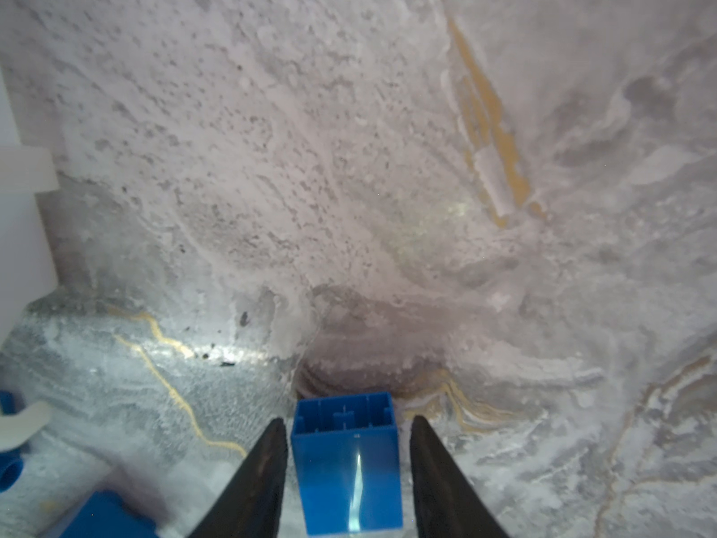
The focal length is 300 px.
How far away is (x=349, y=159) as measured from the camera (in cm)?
8.2

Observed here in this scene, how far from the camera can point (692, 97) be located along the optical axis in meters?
0.082

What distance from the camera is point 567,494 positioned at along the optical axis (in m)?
0.121

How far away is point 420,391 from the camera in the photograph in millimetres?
104

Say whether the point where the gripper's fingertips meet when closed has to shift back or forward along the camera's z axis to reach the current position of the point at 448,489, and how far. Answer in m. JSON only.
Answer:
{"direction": "back", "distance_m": 0.029}

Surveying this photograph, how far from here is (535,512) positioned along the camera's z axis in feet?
0.404

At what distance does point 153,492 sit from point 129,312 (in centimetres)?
6.8

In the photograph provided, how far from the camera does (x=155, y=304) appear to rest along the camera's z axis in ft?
0.295

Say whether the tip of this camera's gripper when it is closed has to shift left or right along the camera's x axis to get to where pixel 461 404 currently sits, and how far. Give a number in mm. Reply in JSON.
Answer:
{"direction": "right", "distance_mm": 40}

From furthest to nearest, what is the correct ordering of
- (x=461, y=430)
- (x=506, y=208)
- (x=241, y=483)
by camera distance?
1. (x=461, y=430)
2. (x=506, y=208)
3. (x=241, y=483)

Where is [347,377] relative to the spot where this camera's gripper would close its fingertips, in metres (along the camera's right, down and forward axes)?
(0.001, -0.015, 0.006)

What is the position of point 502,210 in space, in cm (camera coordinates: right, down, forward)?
(4.1, -1.6, 8.8)

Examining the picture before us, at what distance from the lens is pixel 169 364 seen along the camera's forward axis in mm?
96

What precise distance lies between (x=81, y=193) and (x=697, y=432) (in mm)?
216

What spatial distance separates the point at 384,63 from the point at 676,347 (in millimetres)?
126

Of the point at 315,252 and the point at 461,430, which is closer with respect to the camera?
the point at 315,252

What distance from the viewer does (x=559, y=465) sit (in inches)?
4.60

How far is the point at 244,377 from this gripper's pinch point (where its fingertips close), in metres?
0.036

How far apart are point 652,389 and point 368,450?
0.101 metres

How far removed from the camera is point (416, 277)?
9.2 cm

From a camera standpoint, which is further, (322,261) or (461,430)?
(461,430)

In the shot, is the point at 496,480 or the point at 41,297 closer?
the point at 41,297

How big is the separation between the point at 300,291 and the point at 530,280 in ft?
0.230

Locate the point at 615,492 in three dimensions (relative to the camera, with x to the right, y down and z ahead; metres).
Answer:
(0.098, 0.080, 0.122)

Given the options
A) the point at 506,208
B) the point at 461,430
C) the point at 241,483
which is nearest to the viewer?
the point at 241,483

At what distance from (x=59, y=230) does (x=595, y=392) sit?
176 millimetres

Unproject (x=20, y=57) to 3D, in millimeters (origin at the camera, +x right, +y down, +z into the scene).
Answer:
(-84, -49, 70)
